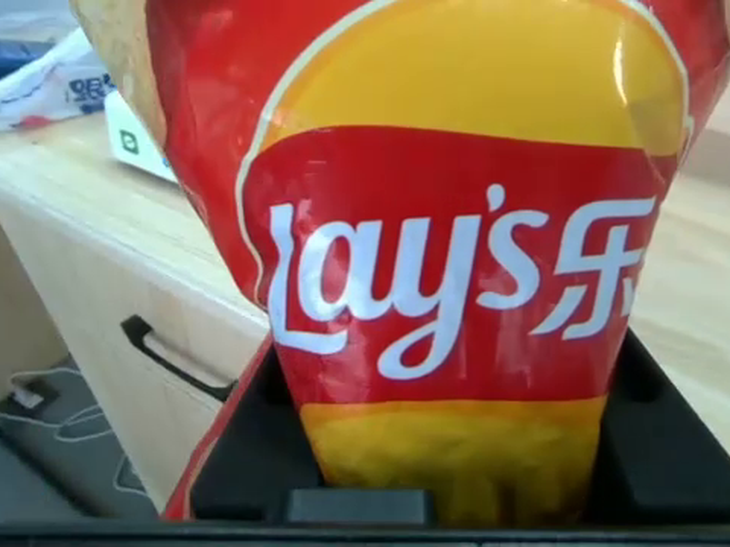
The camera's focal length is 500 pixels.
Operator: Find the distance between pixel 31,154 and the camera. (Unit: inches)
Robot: It's 17.9 inches away.
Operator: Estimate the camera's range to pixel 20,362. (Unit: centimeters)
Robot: About 142.4 centimeters from the camera.
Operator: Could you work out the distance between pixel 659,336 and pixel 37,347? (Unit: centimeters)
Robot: Close to 158.2 centimeters.
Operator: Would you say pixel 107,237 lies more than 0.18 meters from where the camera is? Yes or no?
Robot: yes
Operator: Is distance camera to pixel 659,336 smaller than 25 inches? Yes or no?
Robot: yes
